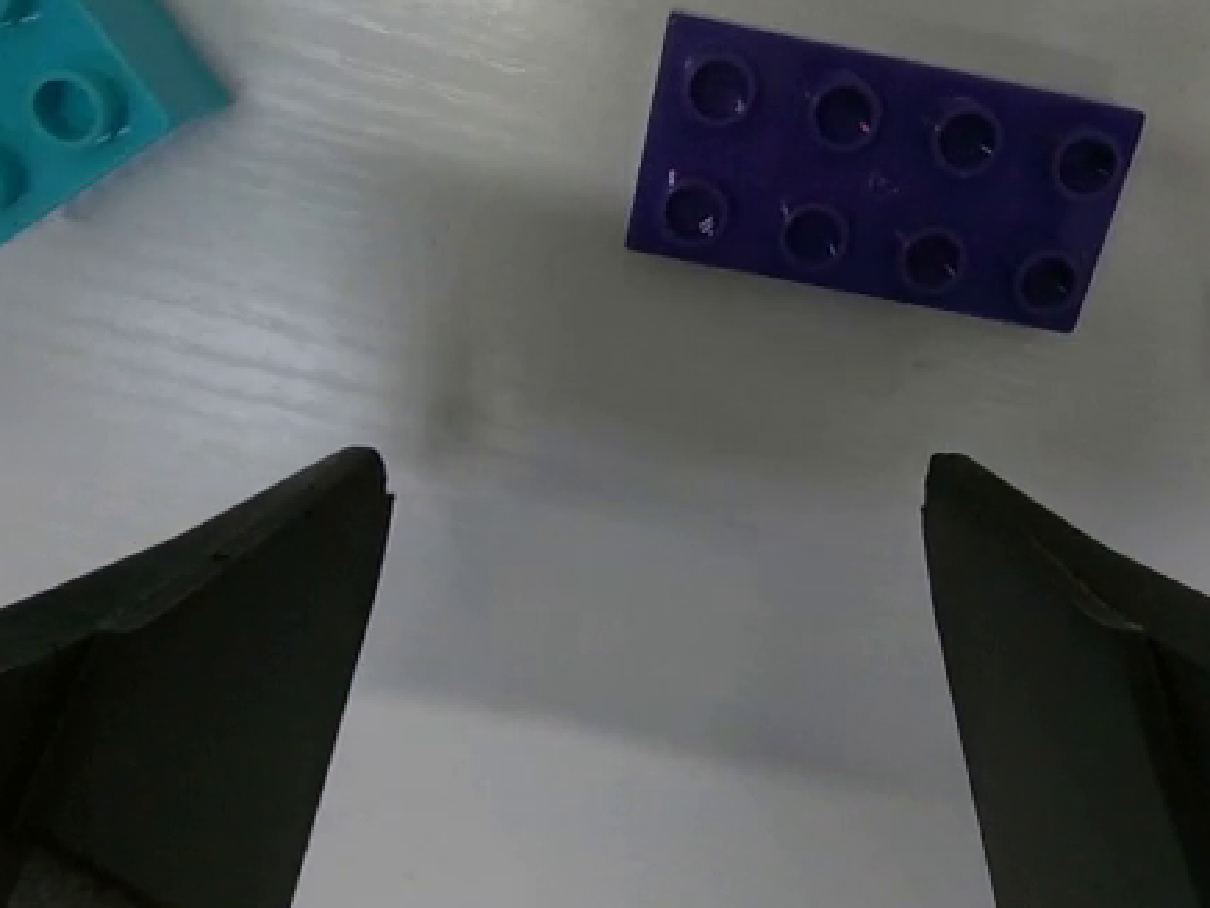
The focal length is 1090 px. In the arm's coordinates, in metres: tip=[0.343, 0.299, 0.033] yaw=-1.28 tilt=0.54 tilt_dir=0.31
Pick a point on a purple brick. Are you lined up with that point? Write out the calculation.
Purple brick: pixel (808, 162)
Spot straight below the gripper: (656, 427)
Gap right in the picture: about 0.021 m
Gap up in the picture: about 0.041 m
Picture right, in the arm's axes = (cos(yaw), sin(yaw)) = (cos(-1.28), sin(-1.28)) = (0.287, -0.958)
Picture up, in the arm's axes = (-sin(yaw), cos(yaw)) = (0.958, 0.287)
Move = gap right * picture right + gap up * picture up = 0.021 * (0.287, -0.958) + 0.041 * (0.958, 0.287) = (0.045, -0.008) m
Target = tip + move = (0.343, 0.299) + (0.045, -0.008) = (0.388, 0.291) m
Length of the move = sqrt(0.045^2 + (-0.008)^2) = 0.046 m
Lined up (within 0.02 m)? 0.046 >= 0.02, so no
